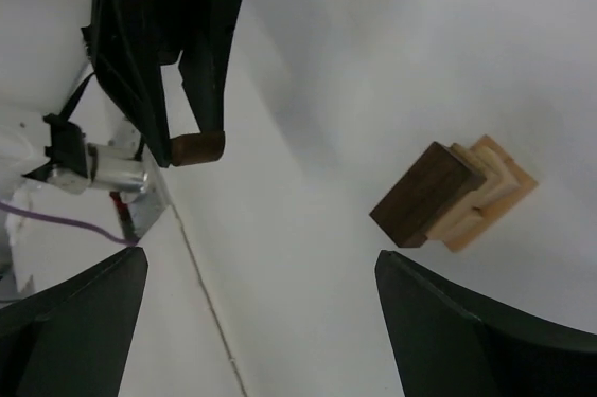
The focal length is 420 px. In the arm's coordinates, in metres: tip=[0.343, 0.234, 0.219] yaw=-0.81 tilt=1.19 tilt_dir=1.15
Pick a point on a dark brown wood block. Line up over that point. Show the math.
Dark brown wood block: at (440, 178)
Where the gripper would land: (466, 267)
Offset right in the image ≈ 0.022 m (measured parallel to the ground, though from here the point appears left of the landing spot)
Offset up in the image ≈ 0.048 m
Image right, in the arm's axes = (cos(yaw), sin(yaw)) = (cos(-0.81), sin(-0.81)) = (0.689, -0.724)
Image up, in the arm's axes = (-sin(yaw), cos(yaw)) = (0.724, 0.689)
Move = offset right · image right + offset up · image up = 0.022 · (0.689, -0.724) + 0.048 · (0.724, 0.689) = (0.050, 0.017) m
Goal = tip + move = (0.343, 0.234) + (0.050, 0.017) = (0.393, 0.251) m
Length of the move = √(0.050² + 0.017²) = 0.053 m
Lined up to begin with (within 0.02 m)? 0.053 ≥ 0.02, so no
